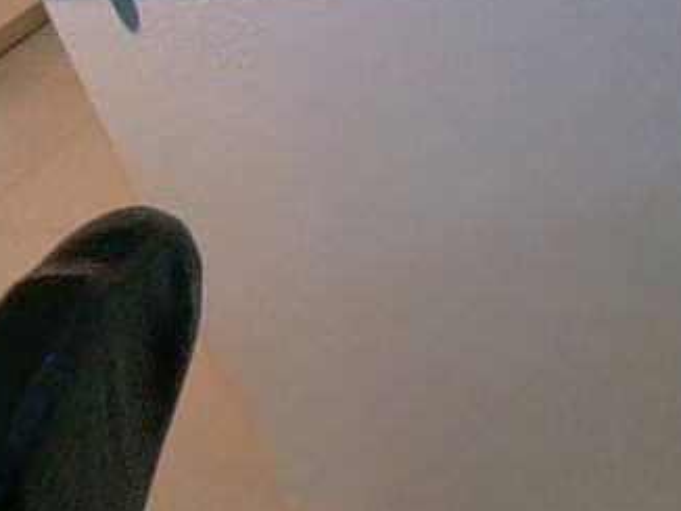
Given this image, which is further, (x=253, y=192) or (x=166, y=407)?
(x=253, y=192)

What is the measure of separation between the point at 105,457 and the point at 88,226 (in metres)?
0.027

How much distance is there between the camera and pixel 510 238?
0.548m

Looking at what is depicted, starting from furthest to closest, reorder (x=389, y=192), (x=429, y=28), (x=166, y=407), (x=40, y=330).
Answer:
1. (x=389, y=192)
2. (x=429, y=28)
3. (x=166, y=407)
4. (x=40, y=330)

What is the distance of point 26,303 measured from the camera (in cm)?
7.5

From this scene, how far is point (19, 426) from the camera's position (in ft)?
0.211

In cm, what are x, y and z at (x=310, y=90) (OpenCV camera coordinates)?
(-1.8, -10.5, 53.9)

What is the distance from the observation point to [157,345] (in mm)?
92

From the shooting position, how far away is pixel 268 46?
0.531 metres

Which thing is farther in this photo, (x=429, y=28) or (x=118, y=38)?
(x=118, y=38)

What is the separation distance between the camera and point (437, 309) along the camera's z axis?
0.631 m

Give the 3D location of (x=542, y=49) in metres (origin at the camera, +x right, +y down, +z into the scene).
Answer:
(0.108, -0.110, 0.439)

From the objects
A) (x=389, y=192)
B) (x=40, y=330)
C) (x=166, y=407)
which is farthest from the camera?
(x=389, y=192)

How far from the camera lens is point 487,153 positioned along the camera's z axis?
19.93 inches

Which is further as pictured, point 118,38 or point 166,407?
point 118,38

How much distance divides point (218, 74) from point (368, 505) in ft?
1.740

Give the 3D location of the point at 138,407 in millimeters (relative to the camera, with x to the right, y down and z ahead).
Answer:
(-19, 15, 86)

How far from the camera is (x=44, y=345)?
0.070 metres

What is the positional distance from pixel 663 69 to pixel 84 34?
0.398 meters

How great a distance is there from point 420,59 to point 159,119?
0.231 m

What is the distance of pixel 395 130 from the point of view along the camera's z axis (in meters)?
0.529

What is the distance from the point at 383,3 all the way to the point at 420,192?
13.8 cm

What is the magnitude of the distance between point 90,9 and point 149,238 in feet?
1.770
